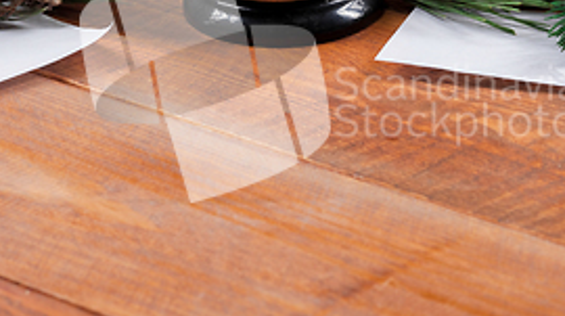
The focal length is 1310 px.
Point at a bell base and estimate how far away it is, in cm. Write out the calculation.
Location: (285, 13)
Endpoints: (185, 13), (383, 7)
Size in pixels = √((383 - 185)² + (13 - 7)²) = 198 px
Actual size ≈ 8.7 cm
Distance from the camera = focal length · actual size / size in pixels = 1310 · 8.7 / 198 = 57.6 cm
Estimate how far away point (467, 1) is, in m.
0.585
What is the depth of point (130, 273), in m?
0.442
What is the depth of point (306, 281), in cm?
43.9
